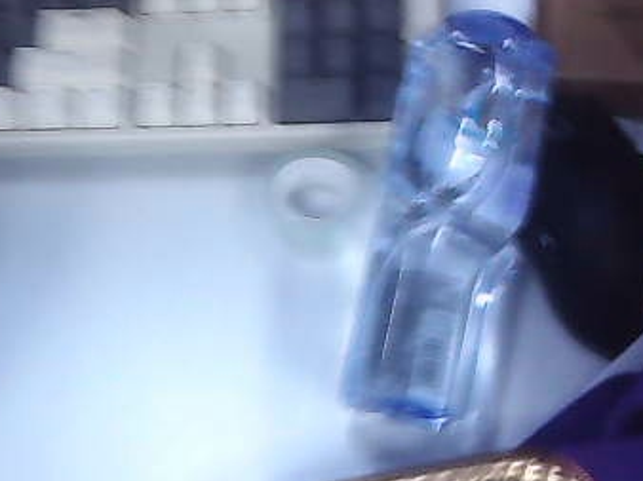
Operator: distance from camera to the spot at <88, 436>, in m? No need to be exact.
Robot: 0.36
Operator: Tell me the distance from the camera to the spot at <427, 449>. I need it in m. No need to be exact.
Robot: 0.35
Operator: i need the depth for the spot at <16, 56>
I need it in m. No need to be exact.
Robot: 0.40
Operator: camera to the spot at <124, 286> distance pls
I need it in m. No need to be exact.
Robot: 0.39
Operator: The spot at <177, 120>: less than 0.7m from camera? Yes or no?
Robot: yes
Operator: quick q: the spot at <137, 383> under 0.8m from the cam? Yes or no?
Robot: yes
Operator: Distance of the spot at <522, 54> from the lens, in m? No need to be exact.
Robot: 0.34
